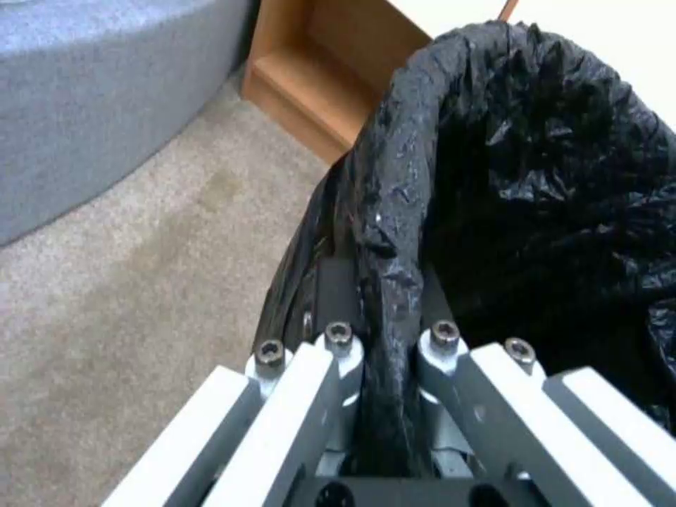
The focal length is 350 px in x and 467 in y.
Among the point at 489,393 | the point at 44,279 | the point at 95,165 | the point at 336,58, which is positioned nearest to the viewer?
the point at 489,393

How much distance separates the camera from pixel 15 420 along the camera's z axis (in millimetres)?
307

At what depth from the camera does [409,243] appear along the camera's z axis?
0.106 metres

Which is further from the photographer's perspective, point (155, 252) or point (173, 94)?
point (173, 94)

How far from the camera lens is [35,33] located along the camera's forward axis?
0.986ft

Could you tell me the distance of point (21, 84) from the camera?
299 mm

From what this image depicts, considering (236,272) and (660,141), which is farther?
(236,272)

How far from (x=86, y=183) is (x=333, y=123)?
45.5 cm

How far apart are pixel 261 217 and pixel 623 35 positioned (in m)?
0.826

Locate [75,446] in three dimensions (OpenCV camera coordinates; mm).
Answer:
(-244, 135, 317)

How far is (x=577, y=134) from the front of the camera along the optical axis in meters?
0.180

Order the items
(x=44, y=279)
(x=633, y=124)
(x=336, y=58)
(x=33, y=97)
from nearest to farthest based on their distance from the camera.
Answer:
(x=633, y=124) → (x=33, y=97) → (x=44, y=279) → (x=336, y=58)

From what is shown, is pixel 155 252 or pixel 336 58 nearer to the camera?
pixel 155 252

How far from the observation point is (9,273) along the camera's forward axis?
1.199 feet

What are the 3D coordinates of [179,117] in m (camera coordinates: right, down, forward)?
(-0.267, -0.170, 0.576)

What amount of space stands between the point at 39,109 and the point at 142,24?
131 mm

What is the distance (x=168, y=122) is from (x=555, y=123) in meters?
0.543

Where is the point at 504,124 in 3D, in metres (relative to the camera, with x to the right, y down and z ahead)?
(0.086, -0.049, 0.176)

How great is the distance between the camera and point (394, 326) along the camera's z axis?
0.095 m

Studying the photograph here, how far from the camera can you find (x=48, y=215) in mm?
403

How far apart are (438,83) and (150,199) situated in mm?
480

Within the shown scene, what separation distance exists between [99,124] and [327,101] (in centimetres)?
47.8

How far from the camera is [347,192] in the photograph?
132 millimetres
